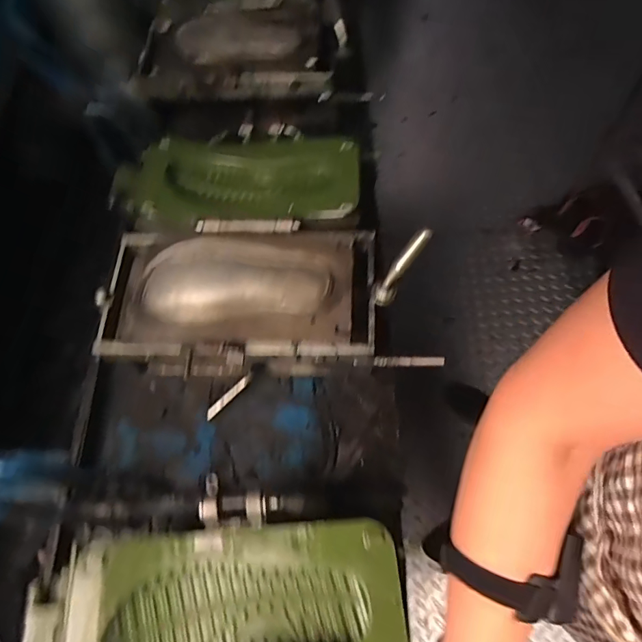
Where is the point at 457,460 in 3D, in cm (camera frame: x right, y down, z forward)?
(41.1, 42.2, 132.4)

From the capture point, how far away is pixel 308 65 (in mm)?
866

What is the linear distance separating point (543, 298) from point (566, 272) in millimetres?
152

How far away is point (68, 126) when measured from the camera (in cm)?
155.0

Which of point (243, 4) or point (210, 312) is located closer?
point (210, 312)

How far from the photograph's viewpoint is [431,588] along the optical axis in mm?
1158

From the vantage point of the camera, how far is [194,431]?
711mm

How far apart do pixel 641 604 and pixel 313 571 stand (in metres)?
0.309

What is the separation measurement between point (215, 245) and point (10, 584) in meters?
1.267

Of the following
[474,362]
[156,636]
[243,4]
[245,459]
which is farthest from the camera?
[474,362]

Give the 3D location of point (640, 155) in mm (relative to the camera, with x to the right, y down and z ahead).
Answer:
(984, -508, 1367)

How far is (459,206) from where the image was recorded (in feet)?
6.045

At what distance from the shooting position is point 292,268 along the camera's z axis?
2.103 feet

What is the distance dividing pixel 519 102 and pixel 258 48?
1700mm

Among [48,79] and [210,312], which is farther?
[48,79]

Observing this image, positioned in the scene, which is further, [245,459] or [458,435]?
[458,435]

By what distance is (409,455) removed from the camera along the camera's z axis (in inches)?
52.62

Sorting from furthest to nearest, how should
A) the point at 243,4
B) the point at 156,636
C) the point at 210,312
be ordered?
the point at 243,4 > the point at 210,312 > the point at 156,636

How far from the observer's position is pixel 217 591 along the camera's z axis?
1.625 ft

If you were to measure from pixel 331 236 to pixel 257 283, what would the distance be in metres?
0.136

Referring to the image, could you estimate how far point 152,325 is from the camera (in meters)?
0.626

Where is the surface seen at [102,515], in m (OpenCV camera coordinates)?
(-0.322, 0.287, 0.642)

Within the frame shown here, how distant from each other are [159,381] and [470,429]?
38.39 inches
